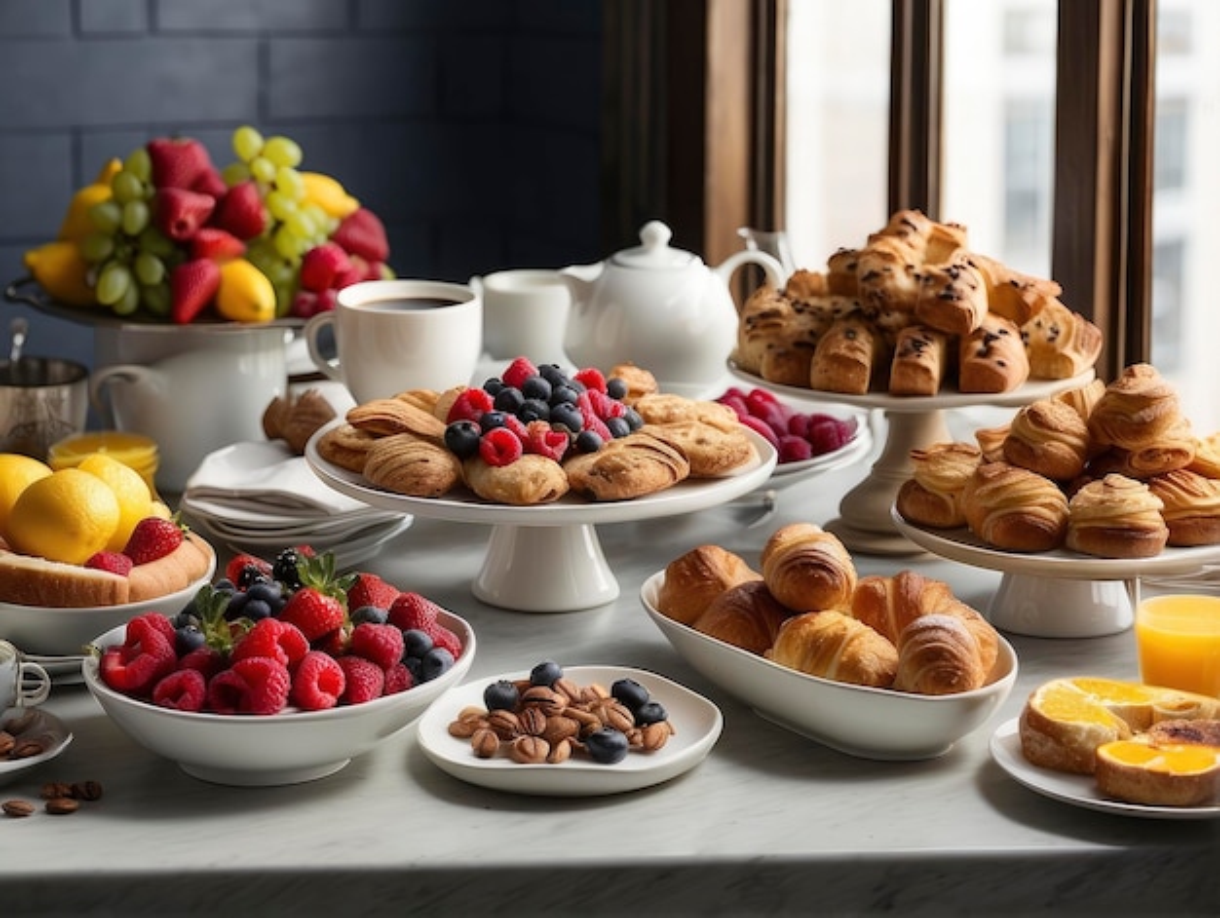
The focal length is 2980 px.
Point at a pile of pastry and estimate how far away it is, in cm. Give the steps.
Position in the image: (538, 476)
Opposite edges: (320, 453), (753, 445)
Size in pixels = √((753 − 320)² + (453 − 445)²) = 433 px
Real size ≈ 28.8 cm
Distance from the camera = focal length × real size ÷ size in pixels = 2980 × 28.8 ÷ 433 = 198.2 cm
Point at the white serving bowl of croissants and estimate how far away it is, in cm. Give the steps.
Position in the image: (837, 644)
Opposite edges: (646, 581), (1004, 698)
Size in pixels = √((1004 − 646)² + (698 − 581)²) = 377 px
Real size ≈ 22.9 cm
Distance from the camera = focal length × real size ÷ size in pixels = 2980 × 22.9 ÷ 377 = 181.0 cm
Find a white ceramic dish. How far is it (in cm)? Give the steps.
Position in the image: (271, 733)
Opposite edges: (131, 737), (466, 671)
Size in pixels = √((466 − 131)² + (737 − 671)²) = 341 px
Real size ≈ 19.6 cm
Distance from the camera = focal length × real size ÷ size in pixels = 2980 × 19.6 ÷ 341 = 171.3 cm
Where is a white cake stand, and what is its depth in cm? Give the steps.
Position in the image: (548, 529)
Opposite edges: (330, 486), (770, 474)
Size in pixels = √((770 − 330)² + (486 − 474)²) = 440 px
Real size ≈ 30.6 cm
Distance from the camera = focal length × real size ÷ size in pixels = 2980 × 30.6 ÷ 440 = 207.2 cm
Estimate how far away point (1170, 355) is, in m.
2.463
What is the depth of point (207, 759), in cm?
171.5
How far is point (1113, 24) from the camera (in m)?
2.452
